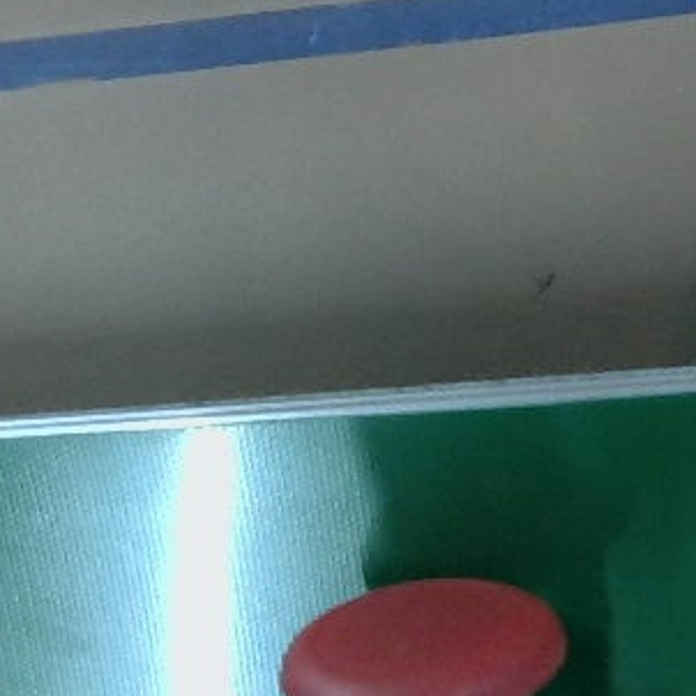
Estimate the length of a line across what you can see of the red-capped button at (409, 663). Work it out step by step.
Physical size ≈ 3.9 cm
Edges: (281, 674), (563, 651)
Size in the image = sqrt((563 - 281)^2 + (674 - 651)^2) = 283 px
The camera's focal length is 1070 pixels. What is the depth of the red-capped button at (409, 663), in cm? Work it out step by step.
Depth = focal length * physical size / size in the image = 1070 * 3.9 / 283 = 14.7 cm
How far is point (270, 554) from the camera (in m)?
0.17
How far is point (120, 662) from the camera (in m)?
0.17
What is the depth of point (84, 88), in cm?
23.4
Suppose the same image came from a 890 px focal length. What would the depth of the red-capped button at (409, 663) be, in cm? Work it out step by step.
Depth = focal length * physical size / size in the image = 890 * 3.9 / 283 = 12.3 cm
